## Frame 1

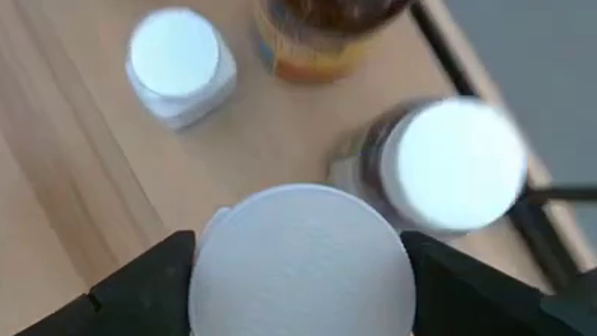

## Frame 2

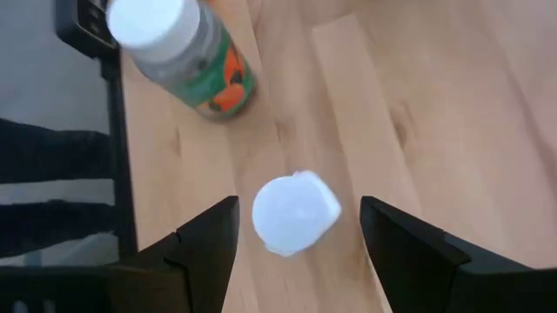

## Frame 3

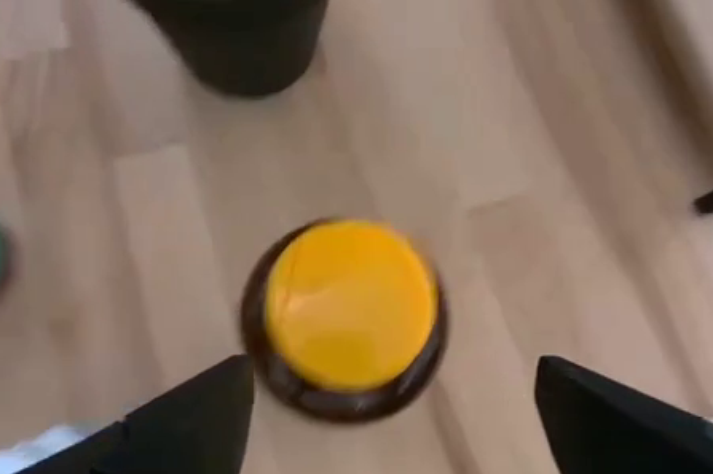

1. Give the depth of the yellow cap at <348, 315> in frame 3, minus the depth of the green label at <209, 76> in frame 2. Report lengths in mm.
-49
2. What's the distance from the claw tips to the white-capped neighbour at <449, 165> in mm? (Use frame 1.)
100
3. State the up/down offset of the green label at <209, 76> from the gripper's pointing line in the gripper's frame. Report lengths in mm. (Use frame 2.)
40 up
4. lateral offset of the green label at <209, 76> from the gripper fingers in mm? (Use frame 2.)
56 left
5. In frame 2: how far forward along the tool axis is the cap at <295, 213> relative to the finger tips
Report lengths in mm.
31
